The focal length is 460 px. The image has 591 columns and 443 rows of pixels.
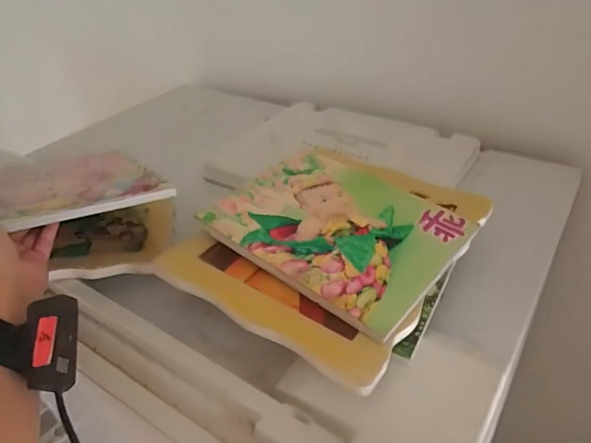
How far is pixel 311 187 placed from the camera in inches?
22.24

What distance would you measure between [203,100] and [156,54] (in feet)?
3.477

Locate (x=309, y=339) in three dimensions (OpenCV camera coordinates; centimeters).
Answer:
(1.3, 10.7, 42.3)

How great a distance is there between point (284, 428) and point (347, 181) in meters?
0.304

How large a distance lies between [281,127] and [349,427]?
0.574 m

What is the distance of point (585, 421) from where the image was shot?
1137 millimetres

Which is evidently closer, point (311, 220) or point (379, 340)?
point (379, 340)

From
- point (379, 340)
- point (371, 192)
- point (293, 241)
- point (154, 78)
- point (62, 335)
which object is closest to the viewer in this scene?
point (62, 335)

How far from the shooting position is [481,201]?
1.866 feet

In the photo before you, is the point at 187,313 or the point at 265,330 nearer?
the point at 265,330

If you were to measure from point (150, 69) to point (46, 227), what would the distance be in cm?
175.4

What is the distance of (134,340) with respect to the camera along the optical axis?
0.472 m

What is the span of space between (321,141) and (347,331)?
17.98 inches

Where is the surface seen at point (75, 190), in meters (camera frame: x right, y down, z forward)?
(-0.266, -0.037, 0.560)

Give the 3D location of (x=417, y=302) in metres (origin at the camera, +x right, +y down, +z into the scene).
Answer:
(0.116, 0.077, 0.440)

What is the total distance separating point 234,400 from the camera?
40.9cm

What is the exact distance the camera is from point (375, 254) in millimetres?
478

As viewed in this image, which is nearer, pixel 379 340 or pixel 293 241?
pixel 379 340

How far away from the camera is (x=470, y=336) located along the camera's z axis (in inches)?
19.23

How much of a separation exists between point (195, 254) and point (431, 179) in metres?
0.388

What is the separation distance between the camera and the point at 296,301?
0.452 metres

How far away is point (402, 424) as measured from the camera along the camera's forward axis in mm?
379

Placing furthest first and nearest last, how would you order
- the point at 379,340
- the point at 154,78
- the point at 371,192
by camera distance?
1. the point at 154,78
2. the point at 371,192
3. the point at 379,340
